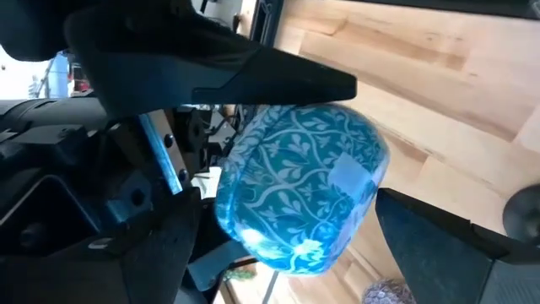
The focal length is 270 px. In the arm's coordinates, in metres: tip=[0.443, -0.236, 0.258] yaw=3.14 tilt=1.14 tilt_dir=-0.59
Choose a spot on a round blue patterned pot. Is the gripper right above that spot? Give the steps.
Round blue patterned pot: pixel (294, 194)
Spot straight below the gripper: right of the image
Offset right in the image ≈ 0.024 m, after correcting for the viewing angle (in raw pixels, the point is left of the landing spot)
Offset up in the image ≈ 0.002 m
Image right, in the arm's axes = (cos(yaw), sin(yaw)) = (cos(3.14), sin(3.14)) = (-1.000, 0.002)
Image up, in the arm's axes = (-sin(yaw), cos(yaw)) = (-0.002, -1.000)
Move = offset right * image right + offset up * image up = 0.024 * (-1.000, 0.002) + 0.002 * (-0.002, -1.000) = (-0.024, -0.002) m
New position = tip + move = (0.443, -0.236) + (-0.024, -0.002) = (0.419, -0.238) m
Length of the move = sqrt((-0.024)^2 + (-0.002)^2) = 0.024 m
Lined up (within 0.02 m)? 0.024 >= 0.02, so no
